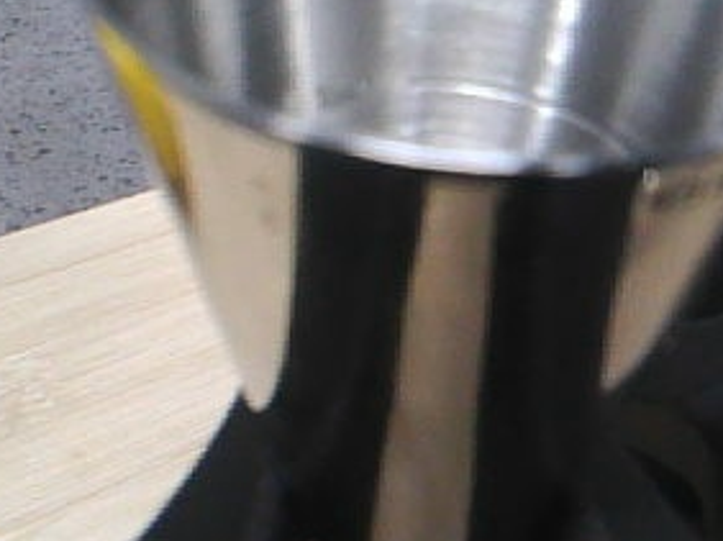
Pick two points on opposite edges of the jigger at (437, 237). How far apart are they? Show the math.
Actual size ≈ 3.5 cm
Edges: (108, 52), (644, 354)
Size in pixels = √((644 - 108)² + (354 - 52)²) = 615 px
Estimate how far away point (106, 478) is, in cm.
23.0
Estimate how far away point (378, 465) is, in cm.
7.6
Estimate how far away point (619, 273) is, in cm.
6.4
